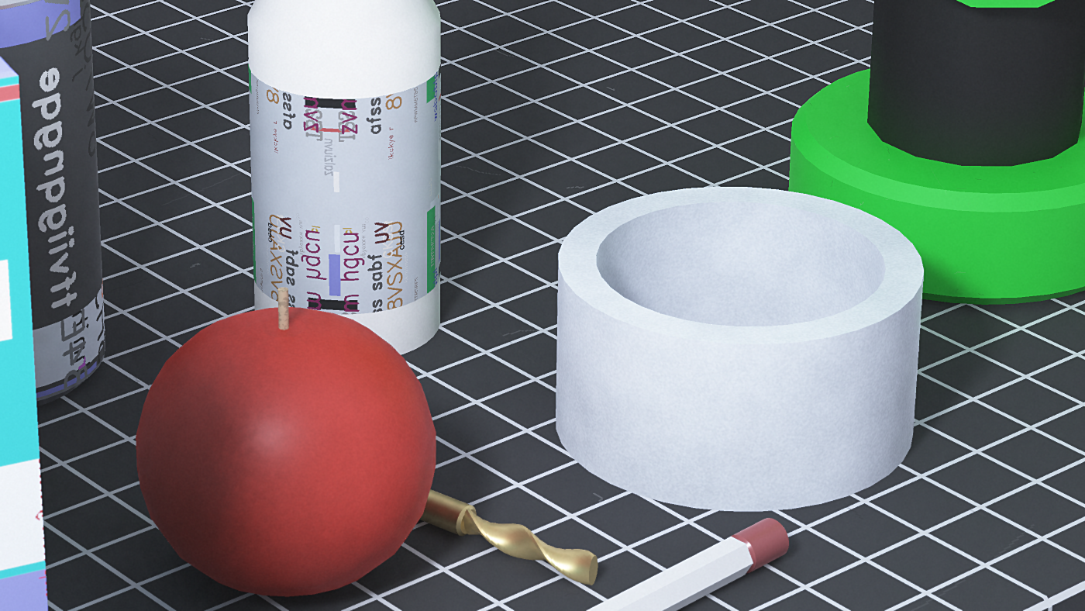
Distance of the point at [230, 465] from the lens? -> ~0.849 m.
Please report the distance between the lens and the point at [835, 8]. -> ~1.244 m.
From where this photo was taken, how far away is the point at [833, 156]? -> ~1.045 m.
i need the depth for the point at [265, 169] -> ~0.985 m.
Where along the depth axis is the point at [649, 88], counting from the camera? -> ~1.178 m.
